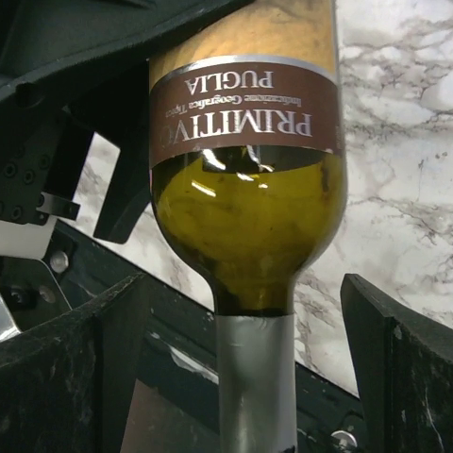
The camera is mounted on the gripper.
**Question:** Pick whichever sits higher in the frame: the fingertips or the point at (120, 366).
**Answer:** the fingertips

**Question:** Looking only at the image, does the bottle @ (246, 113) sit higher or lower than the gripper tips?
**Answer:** higher

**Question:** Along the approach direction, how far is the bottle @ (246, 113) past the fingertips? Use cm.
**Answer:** 2.6

